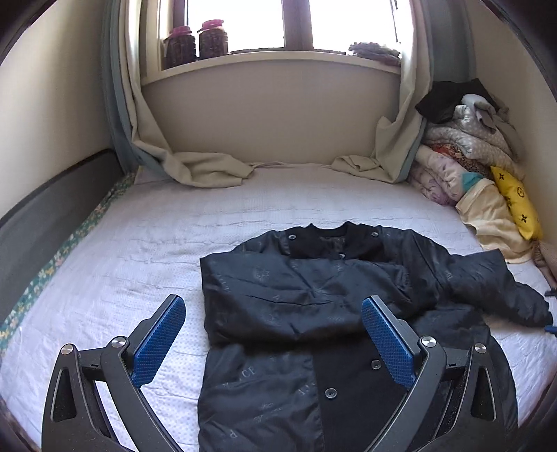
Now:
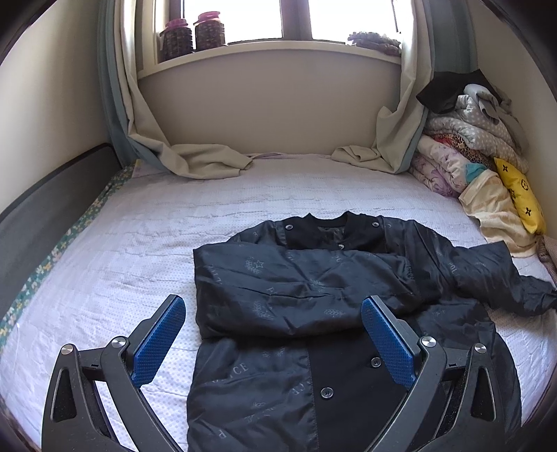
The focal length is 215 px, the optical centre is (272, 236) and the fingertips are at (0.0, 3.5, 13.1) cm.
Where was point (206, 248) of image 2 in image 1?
[214, 257]
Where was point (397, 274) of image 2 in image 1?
[395, 282]
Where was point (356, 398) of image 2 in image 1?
[358, 398]
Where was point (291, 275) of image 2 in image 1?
[296, 284]
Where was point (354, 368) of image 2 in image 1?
[356, 370]
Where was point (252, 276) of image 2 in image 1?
[258, 284]
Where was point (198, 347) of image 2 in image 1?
[206, 352]
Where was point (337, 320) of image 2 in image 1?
[339, 325]
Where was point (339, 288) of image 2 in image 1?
[341, 295]
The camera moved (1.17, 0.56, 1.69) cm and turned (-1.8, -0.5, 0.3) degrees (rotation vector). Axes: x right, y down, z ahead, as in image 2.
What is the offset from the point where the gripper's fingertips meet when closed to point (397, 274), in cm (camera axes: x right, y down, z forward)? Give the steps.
In image 1: (395, 282)
Lens distortion: too large to triangulate
Estimated depth ≈ 30.3 cm
Right of the camera ≈ 20.5 cm
Down from the camera ≈ 6.1 cm
From the fingertips = (right, down, depth) - fingertips = (20.5, 6.1, 30.3) - (0.0, 3.5, 13.1) = (20.5, 2.6, 17.2) cm
Between the fingers? no
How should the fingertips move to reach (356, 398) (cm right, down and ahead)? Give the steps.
In image 1: (358, 398)
Lens distortion: too large to triangulate
Estimated depth ≈ 18.0 cm
Right of the camera ≈ 9.7 cm
Down from the camera ≈ 18.6 cm
From the fingertips = (right, down, depth) - fingertips = (9.7, 18.6, 18.0) - (0.0, 3.5, 13.1) = (9.7, 15.1, 4.9) cm
Between the fingers? no
